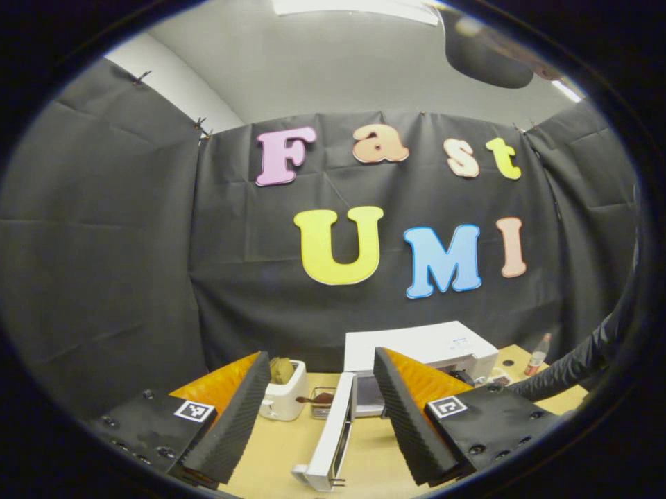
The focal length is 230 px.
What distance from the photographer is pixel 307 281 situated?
2.768 feet

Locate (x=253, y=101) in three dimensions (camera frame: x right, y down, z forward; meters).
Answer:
(-0.886, -1.981, 1.916)

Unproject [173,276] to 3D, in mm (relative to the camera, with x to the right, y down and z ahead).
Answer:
(-649, 121, 727)

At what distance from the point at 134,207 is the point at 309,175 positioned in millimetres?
753

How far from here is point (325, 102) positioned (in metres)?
1.969

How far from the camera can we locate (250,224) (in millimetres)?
892

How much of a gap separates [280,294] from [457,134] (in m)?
1.276

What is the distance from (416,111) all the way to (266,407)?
1.583m

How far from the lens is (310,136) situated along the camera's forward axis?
96.0 centimetres

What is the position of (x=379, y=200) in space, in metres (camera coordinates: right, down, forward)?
(0.198, -0.233, 0.897)

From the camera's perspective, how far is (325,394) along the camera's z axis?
0.560m

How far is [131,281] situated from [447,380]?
872 millimetres

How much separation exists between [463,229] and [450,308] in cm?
39.3

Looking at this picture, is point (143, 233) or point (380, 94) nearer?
point (143, 233)

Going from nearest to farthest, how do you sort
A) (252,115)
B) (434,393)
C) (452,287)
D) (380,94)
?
1. (434,393)
2. (452,287)
3. (380,94)
4. (252,115)

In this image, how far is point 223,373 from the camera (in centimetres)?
10.1

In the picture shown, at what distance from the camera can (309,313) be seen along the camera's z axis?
83.1cm

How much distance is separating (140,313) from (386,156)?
1241 millimetres

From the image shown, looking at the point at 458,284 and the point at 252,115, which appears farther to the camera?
the point at 252,115

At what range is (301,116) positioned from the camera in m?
0.990

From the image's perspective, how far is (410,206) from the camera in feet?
2.901

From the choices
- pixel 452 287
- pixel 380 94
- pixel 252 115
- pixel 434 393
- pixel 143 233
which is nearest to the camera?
pixel 434 393

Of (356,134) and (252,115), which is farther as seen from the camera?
(252,115)
